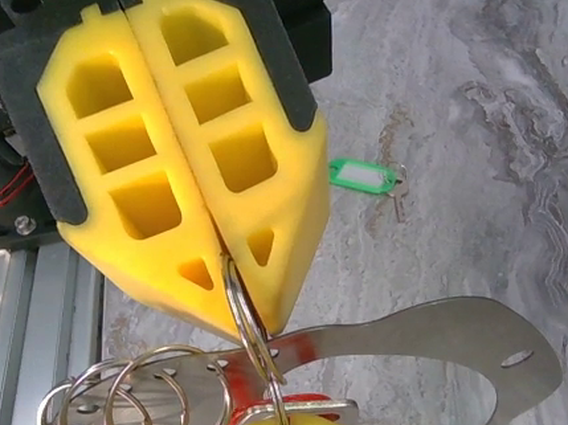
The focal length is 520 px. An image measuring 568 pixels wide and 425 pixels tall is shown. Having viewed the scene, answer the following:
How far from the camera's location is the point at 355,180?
1.112 ft

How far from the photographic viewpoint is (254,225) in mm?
91

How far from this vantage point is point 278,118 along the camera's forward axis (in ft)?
0.309

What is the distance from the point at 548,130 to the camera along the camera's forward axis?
351 millimetres

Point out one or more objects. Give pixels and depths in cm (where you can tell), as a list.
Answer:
- keyring (254, 323)
- red tag (305, 400)
- flat metal plate (450, 335)
- green key (364, 175): 34.1 cm

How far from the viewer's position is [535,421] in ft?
0.755

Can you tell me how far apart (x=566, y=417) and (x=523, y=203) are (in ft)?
0.429

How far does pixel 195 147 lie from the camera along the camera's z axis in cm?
9.2

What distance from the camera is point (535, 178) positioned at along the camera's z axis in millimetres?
325

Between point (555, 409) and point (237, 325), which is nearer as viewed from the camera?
point (237, 325)

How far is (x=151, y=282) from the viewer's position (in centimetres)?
8.9

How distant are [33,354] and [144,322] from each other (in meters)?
0.067

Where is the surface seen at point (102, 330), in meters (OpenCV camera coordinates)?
(-0.105, 0.068, 0.294)

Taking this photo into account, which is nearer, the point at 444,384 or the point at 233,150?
the point at 233,150

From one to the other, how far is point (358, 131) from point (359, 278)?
12.5 cm

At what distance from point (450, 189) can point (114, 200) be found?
27.2 centimetres

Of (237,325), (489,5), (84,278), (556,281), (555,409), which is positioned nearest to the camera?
(237,325)

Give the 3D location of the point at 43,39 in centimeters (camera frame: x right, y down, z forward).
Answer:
(-4.4, -3.2, 9.6)
